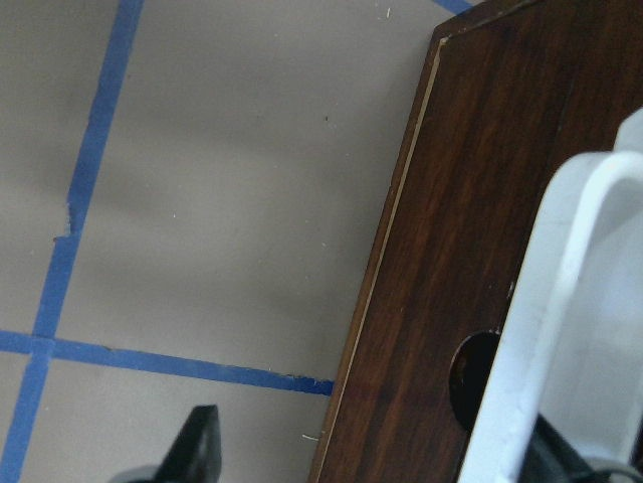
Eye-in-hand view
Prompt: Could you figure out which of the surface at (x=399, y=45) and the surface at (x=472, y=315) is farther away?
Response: surface at (x=399, y=45)

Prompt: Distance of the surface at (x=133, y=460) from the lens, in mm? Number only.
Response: 248

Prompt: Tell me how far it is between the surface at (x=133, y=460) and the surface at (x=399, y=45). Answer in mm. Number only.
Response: 274

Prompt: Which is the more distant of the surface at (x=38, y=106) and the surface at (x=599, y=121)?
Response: surface at (x=38, y=106)

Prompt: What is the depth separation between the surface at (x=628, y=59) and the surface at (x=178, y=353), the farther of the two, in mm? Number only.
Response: 96

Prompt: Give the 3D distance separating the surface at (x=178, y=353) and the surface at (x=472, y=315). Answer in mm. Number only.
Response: 154

